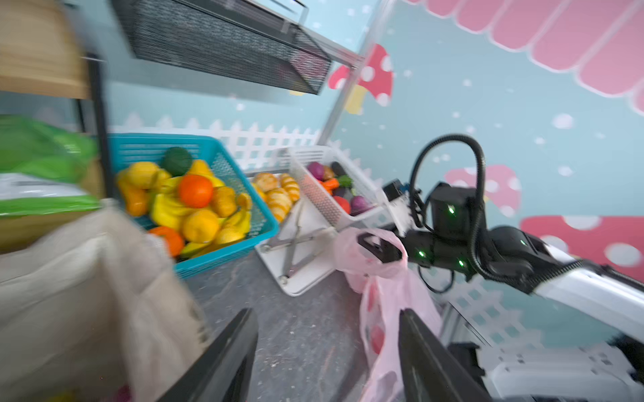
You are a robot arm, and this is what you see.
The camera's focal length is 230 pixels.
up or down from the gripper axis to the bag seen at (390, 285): Down.
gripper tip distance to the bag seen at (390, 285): 36 cm.
